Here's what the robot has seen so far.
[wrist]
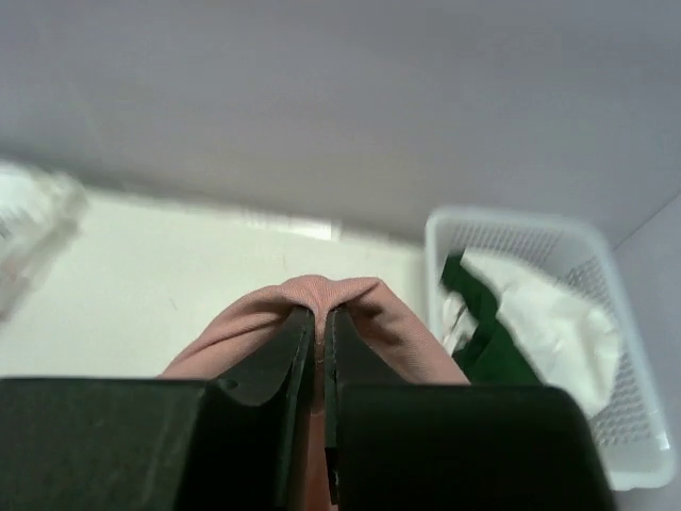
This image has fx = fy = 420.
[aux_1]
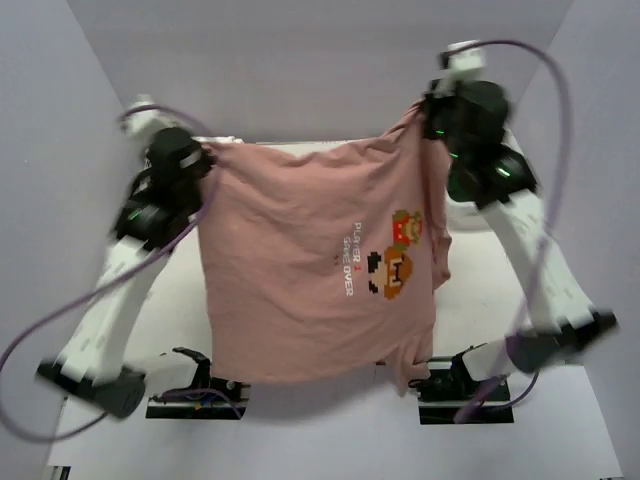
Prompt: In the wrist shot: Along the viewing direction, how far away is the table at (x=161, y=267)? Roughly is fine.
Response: 63 cm

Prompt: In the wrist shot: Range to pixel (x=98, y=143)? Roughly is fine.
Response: 63 cm

